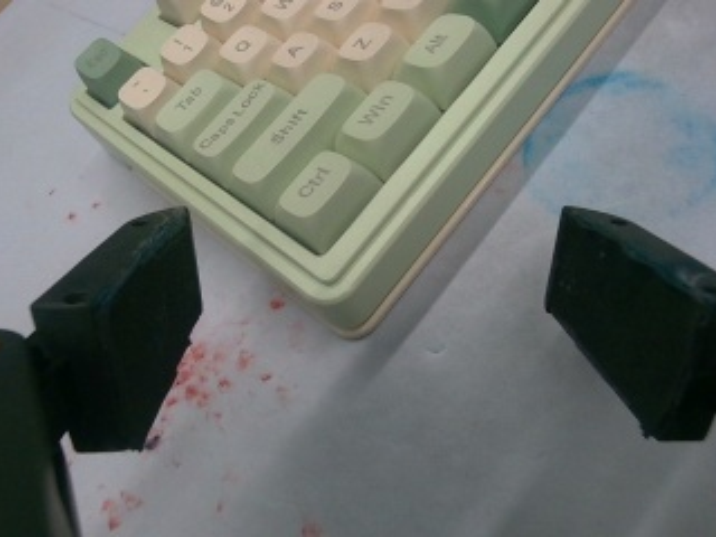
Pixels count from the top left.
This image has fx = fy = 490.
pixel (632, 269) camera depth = 3 in
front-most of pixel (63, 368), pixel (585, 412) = Pixel (63, 368)
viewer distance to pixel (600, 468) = 5 in
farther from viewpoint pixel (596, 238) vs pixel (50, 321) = Pixel (596, 238)
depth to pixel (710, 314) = 3 in
